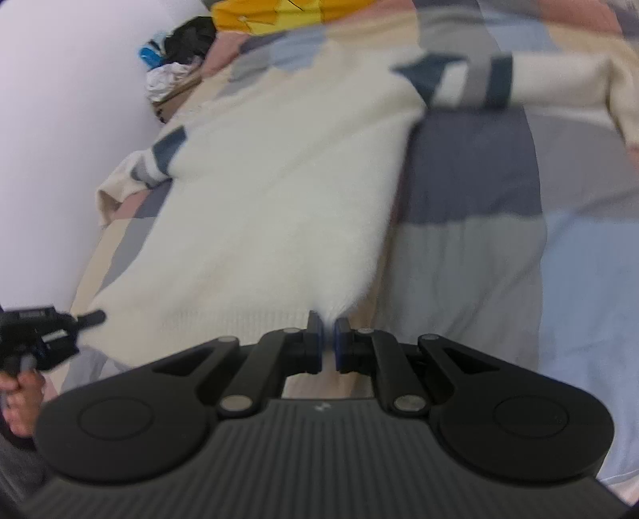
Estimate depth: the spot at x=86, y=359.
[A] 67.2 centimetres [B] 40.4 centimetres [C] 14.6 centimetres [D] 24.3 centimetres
[B]
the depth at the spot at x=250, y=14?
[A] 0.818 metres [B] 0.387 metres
[A]
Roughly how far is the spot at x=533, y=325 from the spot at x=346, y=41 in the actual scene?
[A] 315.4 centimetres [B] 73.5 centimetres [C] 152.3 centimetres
[B]
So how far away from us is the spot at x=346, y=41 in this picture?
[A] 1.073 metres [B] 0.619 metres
[B]
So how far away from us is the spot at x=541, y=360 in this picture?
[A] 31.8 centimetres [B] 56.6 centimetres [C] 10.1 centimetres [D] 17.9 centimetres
[D]
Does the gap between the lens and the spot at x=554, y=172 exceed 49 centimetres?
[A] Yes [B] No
[B]
